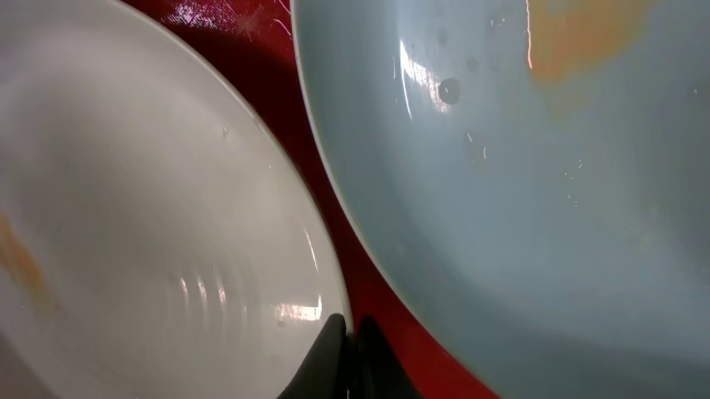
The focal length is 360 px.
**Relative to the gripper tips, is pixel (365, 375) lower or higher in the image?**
Pixel (365, 375) is lower in the image.

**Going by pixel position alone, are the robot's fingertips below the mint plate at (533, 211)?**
Yes.

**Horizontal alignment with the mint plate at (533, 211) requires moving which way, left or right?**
right

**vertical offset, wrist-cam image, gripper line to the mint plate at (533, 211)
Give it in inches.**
Offset is 1.4 inches up.

